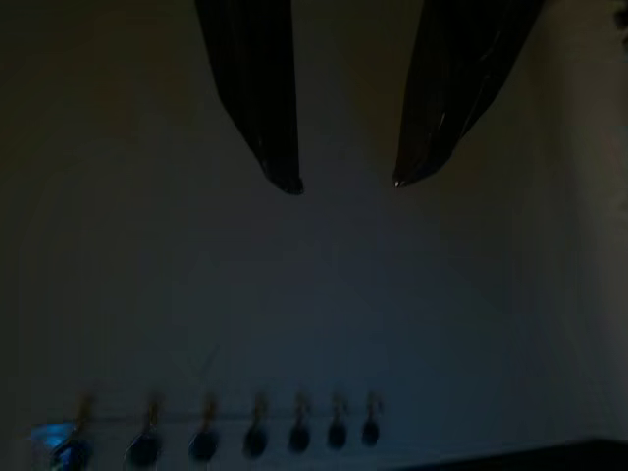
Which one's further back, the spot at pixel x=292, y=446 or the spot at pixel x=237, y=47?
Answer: spot at pixel x=292, y=446
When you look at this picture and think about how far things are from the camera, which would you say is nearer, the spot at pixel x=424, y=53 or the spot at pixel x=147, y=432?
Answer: spot at pixel x=424, y=53
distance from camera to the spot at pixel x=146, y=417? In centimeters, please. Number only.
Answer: 28.9
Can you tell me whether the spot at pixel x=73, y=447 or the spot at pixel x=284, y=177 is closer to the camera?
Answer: spot at pixel x=284, y=177
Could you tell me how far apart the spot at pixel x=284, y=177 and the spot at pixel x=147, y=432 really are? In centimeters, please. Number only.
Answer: 27.5
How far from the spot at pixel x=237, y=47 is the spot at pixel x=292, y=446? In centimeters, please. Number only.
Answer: 34.3
